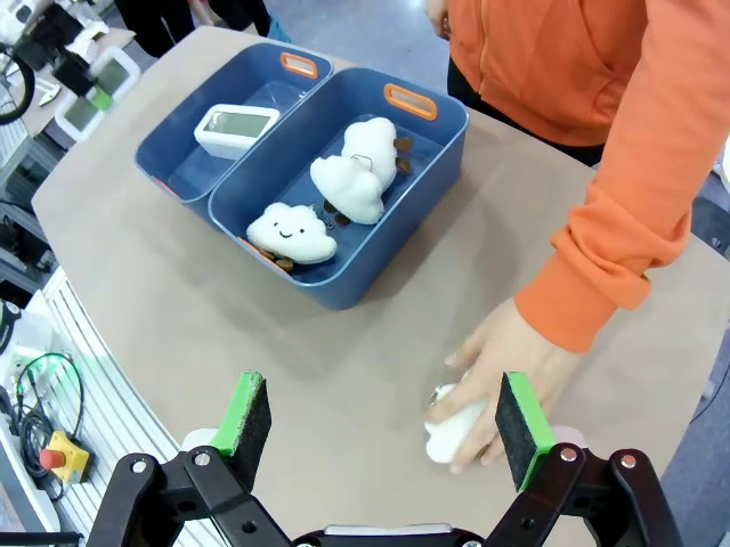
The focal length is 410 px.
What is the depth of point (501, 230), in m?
0.469
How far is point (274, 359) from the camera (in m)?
0.462
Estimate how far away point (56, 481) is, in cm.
59.7
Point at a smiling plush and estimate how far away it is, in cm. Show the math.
Pixel: (290, 233)
Edges: (259, 217), (335, 250)
Size in pixels = √((335 − 259)² + (250 − 217)²) = 83 px
True size ≈ 9.8 cm
Distance from the camera = focal length × true size ÷ size in pixels = 410 × 9.8 ÷ 83 = 48.4 cm
